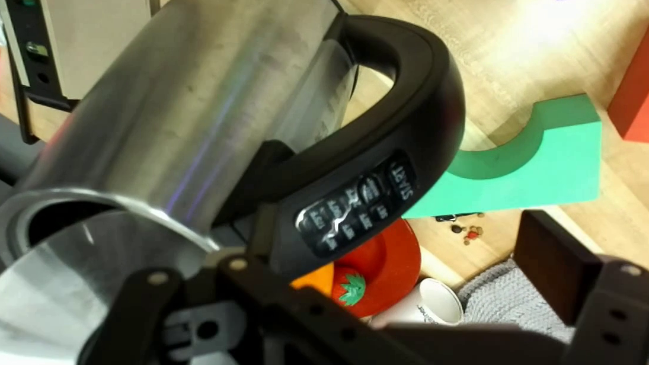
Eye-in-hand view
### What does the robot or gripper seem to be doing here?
Handling or reaching for a kettle

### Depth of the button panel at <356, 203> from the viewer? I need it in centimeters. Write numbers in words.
Sixteen centimetres

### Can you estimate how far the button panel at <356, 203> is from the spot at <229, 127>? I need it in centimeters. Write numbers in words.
Six centimetres

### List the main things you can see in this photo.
Metal kettle, green block, red plate, toy strawberry, white cup, grey cloth, red-orange object, gripper parts

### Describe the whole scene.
A metal kettle with a black handle and a panel of buttons fills much of the view, close to the dark parts of a gripper. Behind it is a light wood surface with a green block that has a curved cutout, a red plate, a white cup and a grey knitted cloth. A red-orange object is partly visible at the right edge.

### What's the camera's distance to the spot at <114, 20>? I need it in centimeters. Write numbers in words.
Thirty-three centimetres

